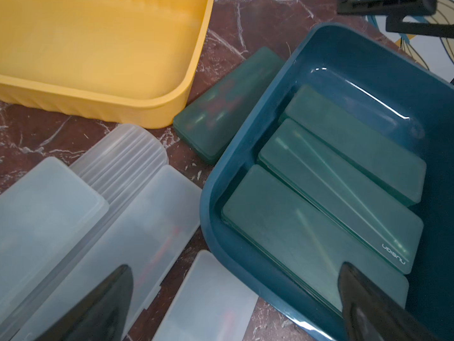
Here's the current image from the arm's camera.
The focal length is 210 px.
### Hit the yellow tray at x=80, y=38 sideways toward the farthest side edge of the frame. Which way is that, right or left?
right

### Right or left: which direction should I push the blue storage box at x=405, y=102 to close its gap with the photo's centre line?
left

